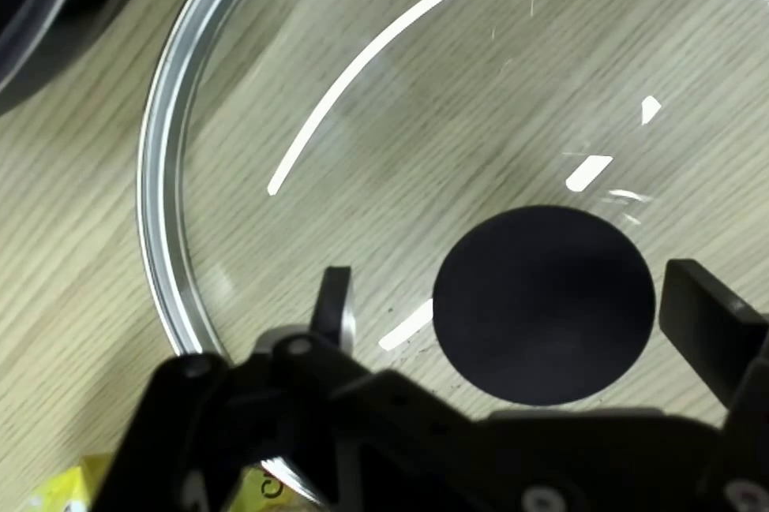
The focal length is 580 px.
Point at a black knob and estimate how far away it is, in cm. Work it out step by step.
Pixel: (543, 306)
Edge pixels: (433, 305), (655, 305)
Size in the image = 655 − 433 = 222 px
Physical size ≈ 5.7 cm
Distance from the camera = focal length × physical size / size in the image = 580 × 5.7 / 222 = 14.9 cm
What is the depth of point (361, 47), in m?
0.202
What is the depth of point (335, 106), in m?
0.209
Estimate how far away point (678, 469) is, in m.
0.082
